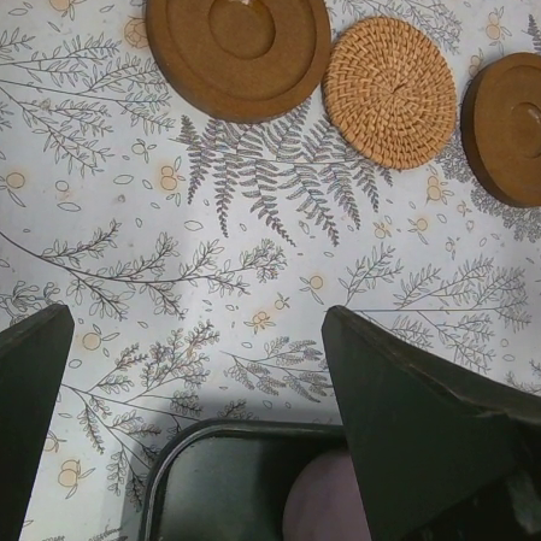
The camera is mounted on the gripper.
How far are you from the black tray at (222,480)? Measure from the fingertips. Measure in centimeters. Roughly is fine. Answer: Around 15 cm, I'd say.
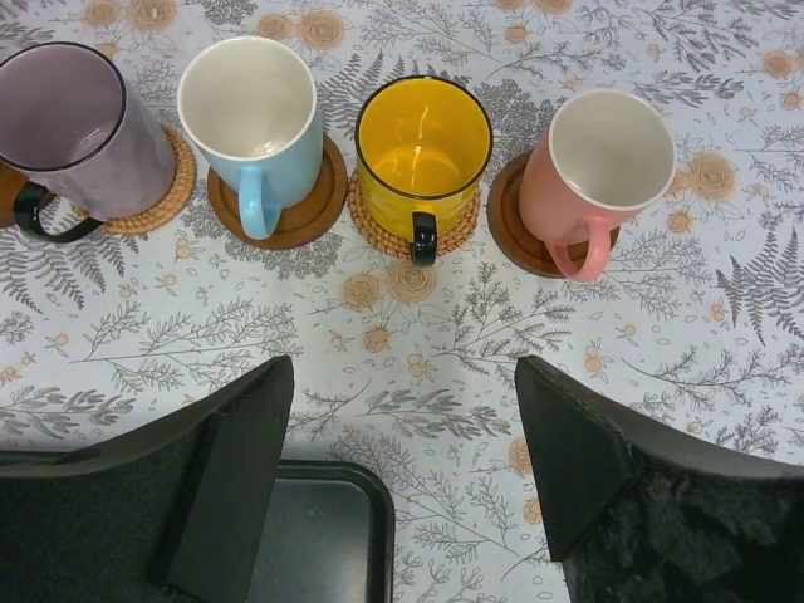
How far are you from the mauve cup at (79,132)? Measure from the fingertips. Measure in centimeters. Roughly is fine. Answer: Around 35 cm, I'd say.
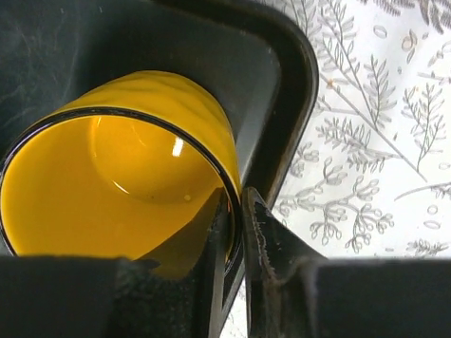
How far are you from the black tray at (67,15)? Measure from the fingertips. Measure in centimeters. Roughly is fine. Answer: Around 13 cm, I'd say.
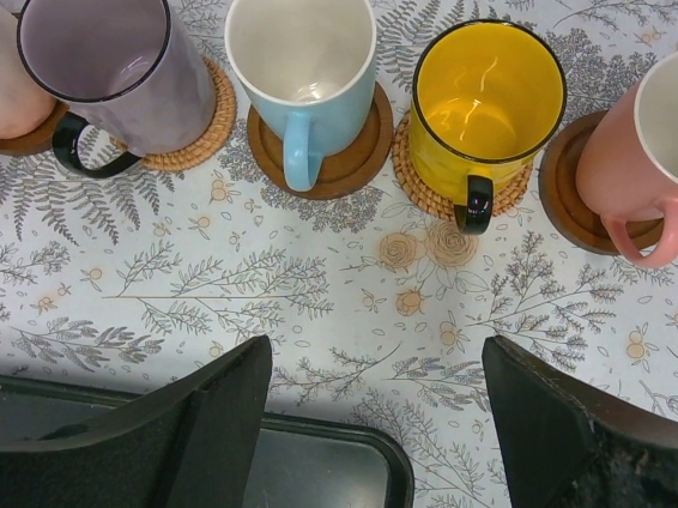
How far are you from the tan woven coaster at (440,206)? Measure from the fingertips. Measure in centimeters. Roughly is fine. Answer: Around 22 cm, I'd say.
